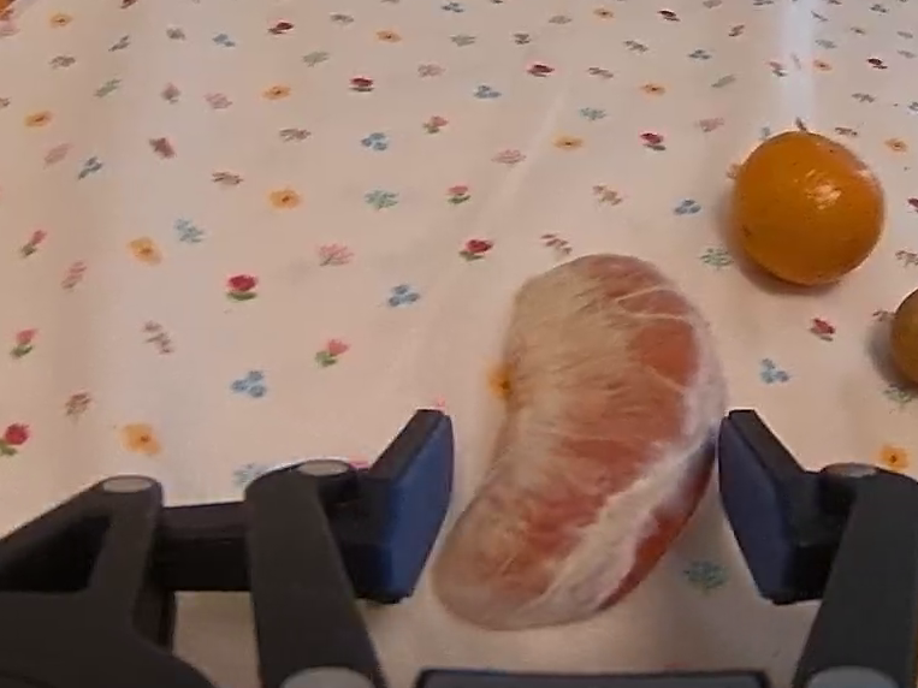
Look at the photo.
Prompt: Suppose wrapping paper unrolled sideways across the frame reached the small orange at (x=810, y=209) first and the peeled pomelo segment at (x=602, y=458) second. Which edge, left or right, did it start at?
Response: Right

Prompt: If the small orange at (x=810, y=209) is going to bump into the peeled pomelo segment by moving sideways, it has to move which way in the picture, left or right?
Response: Left

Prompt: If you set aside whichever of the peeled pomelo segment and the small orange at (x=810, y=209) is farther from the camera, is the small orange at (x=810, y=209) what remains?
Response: No

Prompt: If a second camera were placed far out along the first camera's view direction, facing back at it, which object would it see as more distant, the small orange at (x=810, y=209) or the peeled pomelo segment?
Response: The peeled pomelo segment

